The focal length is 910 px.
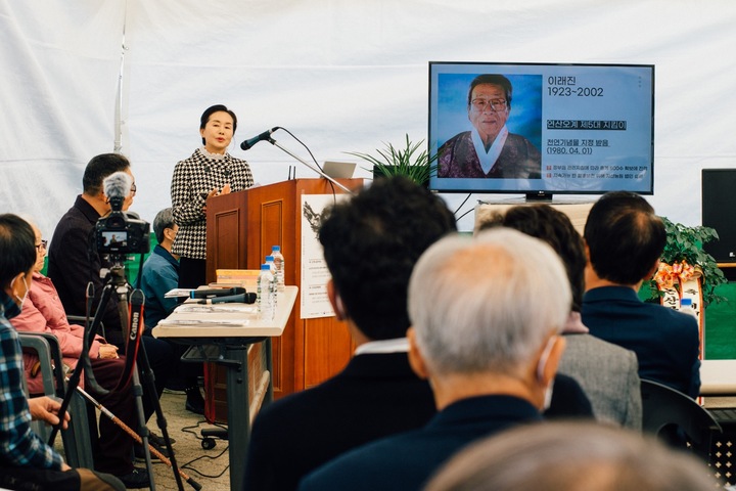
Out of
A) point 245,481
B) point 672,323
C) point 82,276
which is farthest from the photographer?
point 82,276

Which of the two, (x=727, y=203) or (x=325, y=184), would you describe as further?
(x=727, y=203)

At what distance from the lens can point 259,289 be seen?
3.23m

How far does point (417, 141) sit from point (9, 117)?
2.49m

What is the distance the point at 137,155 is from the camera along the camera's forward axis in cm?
586

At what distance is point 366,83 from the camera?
5.95 meters

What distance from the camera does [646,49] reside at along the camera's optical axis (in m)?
5.82

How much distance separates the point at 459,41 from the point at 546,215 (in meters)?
4.25

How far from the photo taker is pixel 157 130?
5.87 meters

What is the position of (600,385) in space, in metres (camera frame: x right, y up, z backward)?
(0.43, -0.26, -1.69)

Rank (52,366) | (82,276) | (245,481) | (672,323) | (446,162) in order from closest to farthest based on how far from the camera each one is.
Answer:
(245,481)
(672,323)
(52,366)
(82,276)
(446,162)

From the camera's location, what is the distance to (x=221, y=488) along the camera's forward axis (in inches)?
141

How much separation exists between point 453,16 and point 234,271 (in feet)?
9.35

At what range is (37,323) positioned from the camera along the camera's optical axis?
3330 mm

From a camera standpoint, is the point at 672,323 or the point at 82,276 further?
the point at 82,276

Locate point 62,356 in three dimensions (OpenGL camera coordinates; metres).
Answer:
(-1.14, -0.41, -3.39)

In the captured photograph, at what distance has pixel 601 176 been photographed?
17.6 feet

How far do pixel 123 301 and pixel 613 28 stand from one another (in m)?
4.22

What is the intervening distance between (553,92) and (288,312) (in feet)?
8.95

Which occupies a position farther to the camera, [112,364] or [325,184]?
[325,184]

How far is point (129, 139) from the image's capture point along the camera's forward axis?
586cm

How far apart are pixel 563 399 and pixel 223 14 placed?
5001mm

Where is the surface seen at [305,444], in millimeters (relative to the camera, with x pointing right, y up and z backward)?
(-78, -247, -1130)
